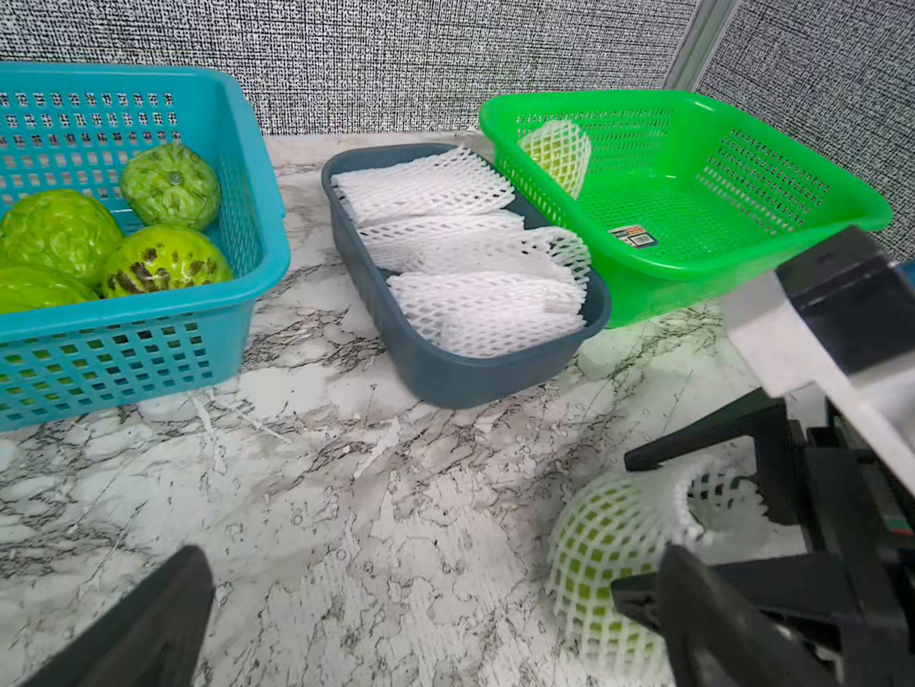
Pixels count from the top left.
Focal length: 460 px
Input: Give the horizontal offset in the image from the fingertips to the dark blue tray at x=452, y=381.
Output: right: 18 millimetres
Input: What's the depth of the dark blue tray in this frame?
Output: 279 millimetres
